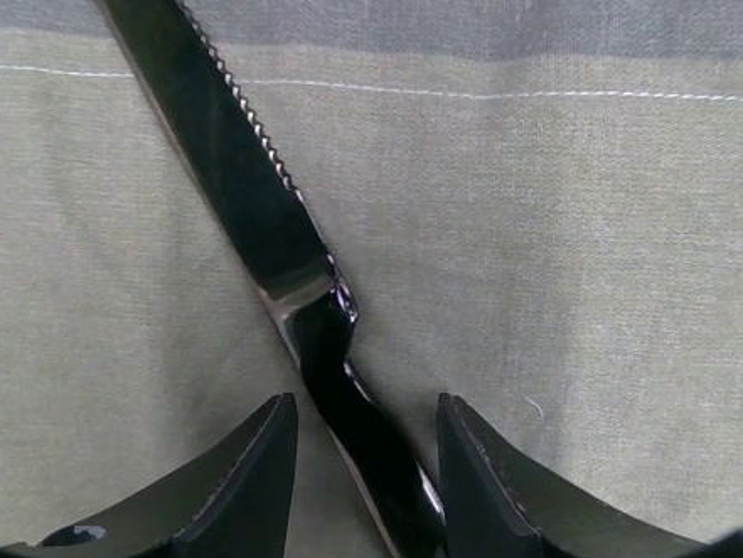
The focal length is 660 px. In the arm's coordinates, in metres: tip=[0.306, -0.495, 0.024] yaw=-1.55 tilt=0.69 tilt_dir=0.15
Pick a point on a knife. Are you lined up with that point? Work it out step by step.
Knife: pixel (219, 139)
Where the gripper would land if lowered vertically: (365, 409)
Offset right in the picture ≈ -0.030 m
Offset up in the picture ≈ 0.059 m
Picture right, in the arm's axes = (cos(yaw), sin(yaw)) = (cos(-1.55), sin(-1.55)) = (0.021, -1.000)
Picture up, in the arm's axes = (-sin(yaw), cos(yaw)) = (1.000, 0.021)
Move = offset right · picture right + offset up · picture up = -0.030 · (0.021, -1.000) + 0.059 · (1.000, 0.021) = (0.058, 0.031) m
New position = tip + move = (0.306, -0.495) + (0.058, 0.031) = (0.364, -0.464) m
Distance to move = √(0.058² + 0.031²) = 0.066 m
Lined up (within 0.02 m)? 0.066 ≥ 0.02, so no
